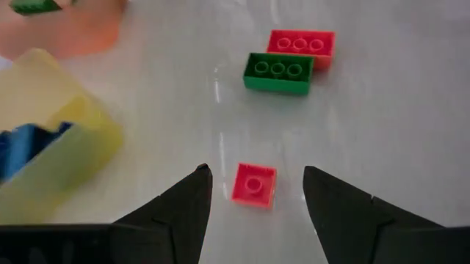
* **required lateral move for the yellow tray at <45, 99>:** Left.
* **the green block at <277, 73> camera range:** 9 inches.
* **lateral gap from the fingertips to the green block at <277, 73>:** Right by 1 inch.
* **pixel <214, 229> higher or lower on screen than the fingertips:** Lower.
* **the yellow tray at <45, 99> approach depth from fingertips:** 7 inches.
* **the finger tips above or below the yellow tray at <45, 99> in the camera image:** Below.
